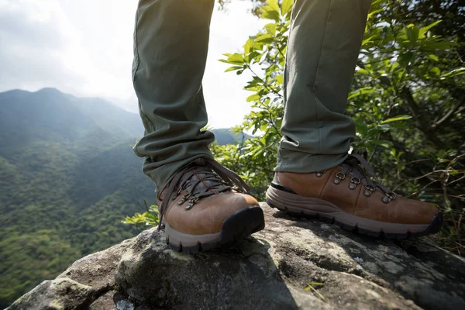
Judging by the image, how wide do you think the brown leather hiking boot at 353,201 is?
roughly 4.9in

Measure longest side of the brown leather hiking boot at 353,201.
Maybe 11.1in.

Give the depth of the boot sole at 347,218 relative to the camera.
The camera is 18.7in from the boot sole at 347,218.

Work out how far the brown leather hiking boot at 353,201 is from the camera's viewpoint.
18.4in or so.

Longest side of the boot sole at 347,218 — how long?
11.4in.

